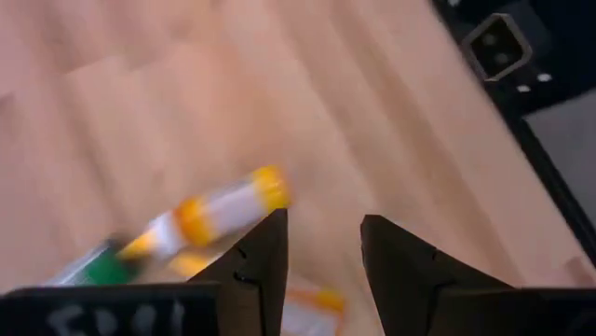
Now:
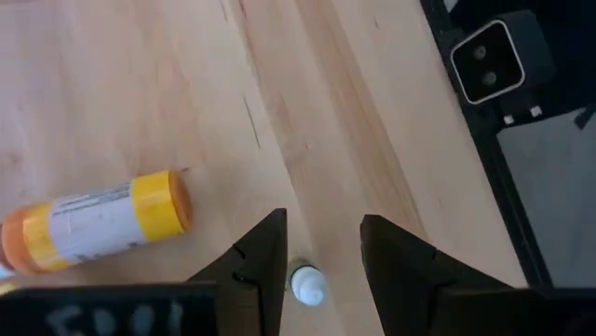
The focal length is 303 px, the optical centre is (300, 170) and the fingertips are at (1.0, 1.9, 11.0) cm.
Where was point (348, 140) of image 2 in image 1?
[395, 127]
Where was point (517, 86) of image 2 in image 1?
[525, 62]
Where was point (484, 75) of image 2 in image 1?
[496, 56]
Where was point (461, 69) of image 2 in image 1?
[477, 54]
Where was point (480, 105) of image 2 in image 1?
[499, 81]
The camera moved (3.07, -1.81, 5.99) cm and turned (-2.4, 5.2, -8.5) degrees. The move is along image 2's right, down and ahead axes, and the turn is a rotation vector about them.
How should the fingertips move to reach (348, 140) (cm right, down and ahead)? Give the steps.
Same point in image 1: (395, 127)
Lens distortion: small
With the camera's turn undone = (395, 127) rotated by (2.4, -5.2, 8.5) degrees = (372, 128)
Disparity in x = 372 - 348 = 24 px
Pixels from centre = 372 - 300 = 72 px
Depth = (focal length * move right - pixels from centre * move ahead) / disparity = (303 * 3.07 - 72 * 5.99) / 24 = (930.21 - 431.28) / 24 = 498.93 / 24 = 20.8 cm
Right of the camera = (x - centre x) * depth / focal length = (348 - 300) * 20.8 / 303 = 3.3 cm
Down from the camera = (y - centre y) * depth / focal length = (140 - 170) * 20.8 / 303 = -2.1 cm
Offset = (right, down, depth) - fingertips = (3.3, -2.1, 20.8) - (1.0, 1.9, 11.0) = (2.3, -4.0, 9.8) cm
If I closed now, would that point be between the fingertips? no
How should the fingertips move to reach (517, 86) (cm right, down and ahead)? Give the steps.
Same point in image 1: (525, 62)
Lens distortion: small, but the point shifts too little to triangulate reliably
Depth by eye ~ 17.8 cm
Right of the camera ~ 12.9 cm
Down from the camera ~ -5.0 cm
Offset = (right, down, depth) - fingertips = (12.9, -5.0, 17.8) - (1.0, 1.9, 11.0) = (11.9, -6.9, 6.8) cm
If I closed now, would that point be between the fingertips? no
